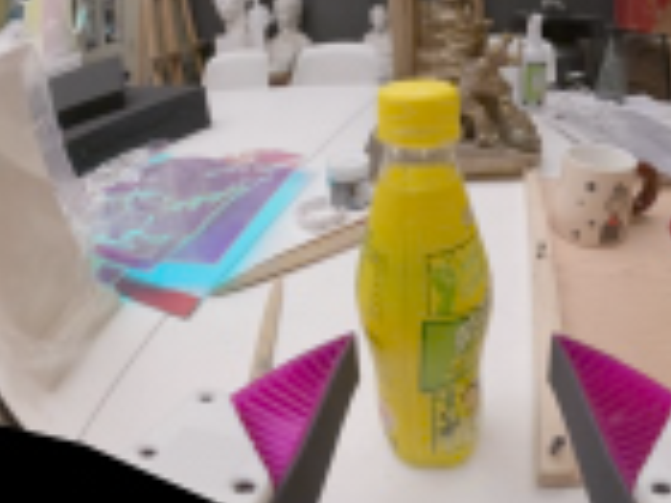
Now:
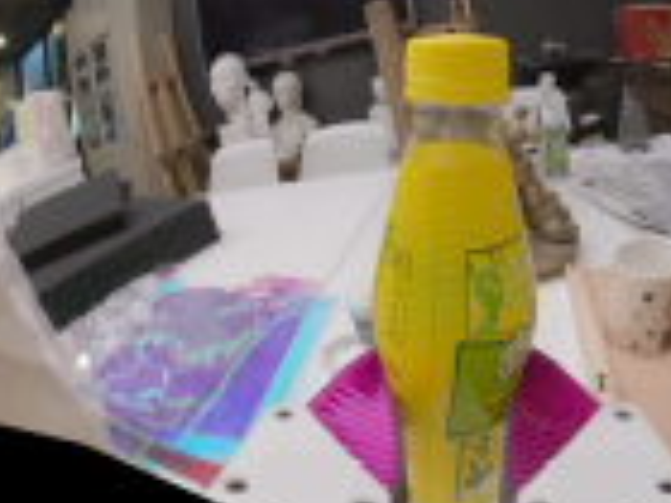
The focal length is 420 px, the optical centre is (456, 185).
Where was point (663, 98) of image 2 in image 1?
[651, 73]
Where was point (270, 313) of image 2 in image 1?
[255, 175]
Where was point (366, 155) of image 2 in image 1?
[356, 72]
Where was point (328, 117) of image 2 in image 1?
[323, 36]
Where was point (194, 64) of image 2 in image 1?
out of view
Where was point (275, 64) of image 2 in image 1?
out of view
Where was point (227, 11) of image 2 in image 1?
out of view
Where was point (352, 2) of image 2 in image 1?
out of view
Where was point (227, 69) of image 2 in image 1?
out of view
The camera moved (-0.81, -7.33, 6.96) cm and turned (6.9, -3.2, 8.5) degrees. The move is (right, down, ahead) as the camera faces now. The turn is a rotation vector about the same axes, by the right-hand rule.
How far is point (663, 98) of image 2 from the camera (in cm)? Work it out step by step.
Match in image 1: (651, 73)
Lens distortion: too large to triangulate
Depth ≈ 198.3 cm
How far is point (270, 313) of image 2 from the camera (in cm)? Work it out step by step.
Match in image 1: (255, 175)
Lens distortion: too large to triangulate
Depth ≈ 48.3 cm
